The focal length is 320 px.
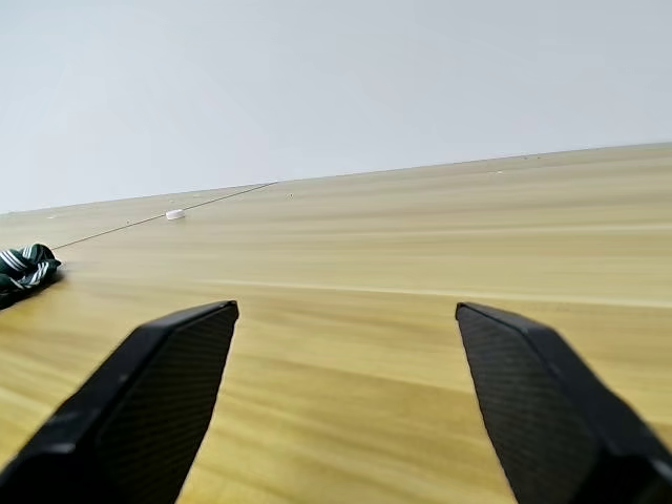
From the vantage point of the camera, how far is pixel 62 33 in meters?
0.649

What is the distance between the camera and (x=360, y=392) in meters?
0.135

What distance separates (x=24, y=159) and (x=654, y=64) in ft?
4.307

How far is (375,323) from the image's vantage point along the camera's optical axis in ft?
0.589

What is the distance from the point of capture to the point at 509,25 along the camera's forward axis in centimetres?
43.2

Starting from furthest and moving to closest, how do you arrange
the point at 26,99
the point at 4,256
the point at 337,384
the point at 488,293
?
the point at 26,99 → the point at 4,256 → the point at 488,293 → the point at 337,384

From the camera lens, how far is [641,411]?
0.109 metres

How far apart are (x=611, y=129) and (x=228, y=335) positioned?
0.588 metres

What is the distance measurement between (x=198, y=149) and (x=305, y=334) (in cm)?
65.3

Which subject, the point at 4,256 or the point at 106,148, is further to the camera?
the point at 106,148

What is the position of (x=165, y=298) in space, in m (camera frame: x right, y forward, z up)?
(-0.139, 0.252, -0.021)

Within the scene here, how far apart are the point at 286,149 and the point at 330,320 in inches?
20.63

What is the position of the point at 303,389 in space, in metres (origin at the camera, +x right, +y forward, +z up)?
(-0.017, 0.142, -0.052)

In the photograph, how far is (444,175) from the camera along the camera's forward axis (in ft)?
1.625

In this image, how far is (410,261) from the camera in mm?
243

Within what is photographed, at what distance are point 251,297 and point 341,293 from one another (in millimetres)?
68

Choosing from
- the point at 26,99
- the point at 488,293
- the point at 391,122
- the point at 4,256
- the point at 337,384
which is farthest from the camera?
the point at 26,99

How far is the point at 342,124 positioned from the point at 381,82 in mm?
92

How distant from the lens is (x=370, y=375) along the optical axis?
14.3cm

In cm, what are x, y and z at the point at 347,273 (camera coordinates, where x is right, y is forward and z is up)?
(0.5, 24.4, -0.1)

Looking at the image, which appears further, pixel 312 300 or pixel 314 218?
pixel 314 218

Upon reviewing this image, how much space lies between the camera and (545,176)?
399 millimetres
